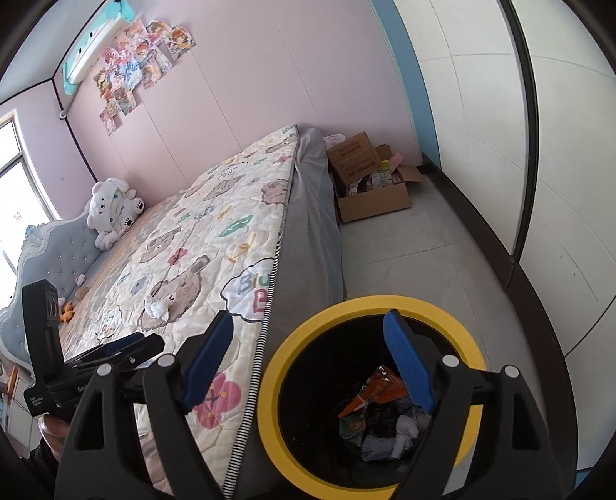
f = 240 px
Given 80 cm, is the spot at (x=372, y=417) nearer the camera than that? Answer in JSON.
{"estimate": true}
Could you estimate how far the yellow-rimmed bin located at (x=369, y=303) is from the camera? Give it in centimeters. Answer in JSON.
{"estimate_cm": 31.4}
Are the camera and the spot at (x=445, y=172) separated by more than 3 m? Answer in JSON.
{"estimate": false}
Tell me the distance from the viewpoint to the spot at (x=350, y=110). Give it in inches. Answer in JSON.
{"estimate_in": 52.7}
